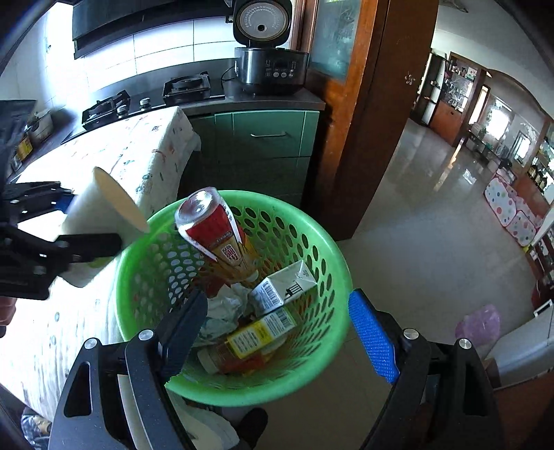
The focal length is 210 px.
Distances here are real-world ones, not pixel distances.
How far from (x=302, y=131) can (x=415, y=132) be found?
367.1 centimetres

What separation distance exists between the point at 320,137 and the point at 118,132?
2.498 ft

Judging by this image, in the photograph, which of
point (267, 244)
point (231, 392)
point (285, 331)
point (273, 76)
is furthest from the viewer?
point (273, 76)

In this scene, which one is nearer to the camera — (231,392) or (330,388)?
(231,392)

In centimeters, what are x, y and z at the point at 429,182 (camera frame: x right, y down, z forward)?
(171.4, -59.2, 187.5)

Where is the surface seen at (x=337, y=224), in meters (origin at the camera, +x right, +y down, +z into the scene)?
(0.324, -0.061, 1.090)

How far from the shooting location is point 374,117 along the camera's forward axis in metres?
0.623

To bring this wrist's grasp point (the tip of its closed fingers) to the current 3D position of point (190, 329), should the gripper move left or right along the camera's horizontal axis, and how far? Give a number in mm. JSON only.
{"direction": "left", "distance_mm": 39}

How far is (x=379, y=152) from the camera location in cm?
75.9

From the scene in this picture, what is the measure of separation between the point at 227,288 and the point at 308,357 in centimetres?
15.7

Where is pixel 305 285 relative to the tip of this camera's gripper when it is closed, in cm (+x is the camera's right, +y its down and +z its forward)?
(4.0, 3.1, 15.5)

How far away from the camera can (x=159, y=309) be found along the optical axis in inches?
10.34

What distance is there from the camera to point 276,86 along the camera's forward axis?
0.628 metres

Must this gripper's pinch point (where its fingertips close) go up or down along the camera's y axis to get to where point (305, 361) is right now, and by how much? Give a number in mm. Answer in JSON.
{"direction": "down", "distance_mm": 90}

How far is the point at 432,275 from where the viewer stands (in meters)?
1.139

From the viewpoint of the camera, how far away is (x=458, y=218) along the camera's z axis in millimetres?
1554

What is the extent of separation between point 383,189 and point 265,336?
5.695 ft

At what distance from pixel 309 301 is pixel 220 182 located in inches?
27.23

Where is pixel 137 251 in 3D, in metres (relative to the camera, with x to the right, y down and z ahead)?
(-0.166, 0.019, 0.218)

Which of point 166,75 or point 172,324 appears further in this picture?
point 166,75

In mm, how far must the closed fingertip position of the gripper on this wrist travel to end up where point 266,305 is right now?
179

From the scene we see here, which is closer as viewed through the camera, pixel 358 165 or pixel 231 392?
pixel 231 392

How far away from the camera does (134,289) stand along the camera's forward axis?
0.198m

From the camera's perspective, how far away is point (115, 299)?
168mm

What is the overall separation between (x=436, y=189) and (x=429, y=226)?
762 mm

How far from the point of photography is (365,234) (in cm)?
130.3

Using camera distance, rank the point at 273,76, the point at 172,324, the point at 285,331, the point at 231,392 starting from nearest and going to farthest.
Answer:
1. the point at 172,324
2. the point at 231,392
3. the point at 285,331
4. the point at 273,76
